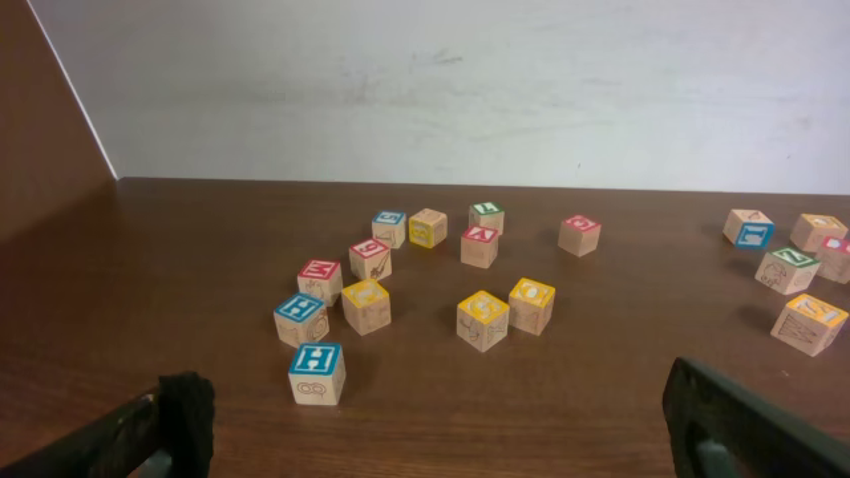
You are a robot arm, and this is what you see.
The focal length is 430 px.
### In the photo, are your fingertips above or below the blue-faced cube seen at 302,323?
below

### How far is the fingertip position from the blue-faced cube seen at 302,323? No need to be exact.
approx. 257 millimeters

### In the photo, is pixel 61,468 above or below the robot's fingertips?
below

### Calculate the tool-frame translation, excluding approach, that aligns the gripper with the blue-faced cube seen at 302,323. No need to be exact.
95 millimeters to the left; 132 millimeters down

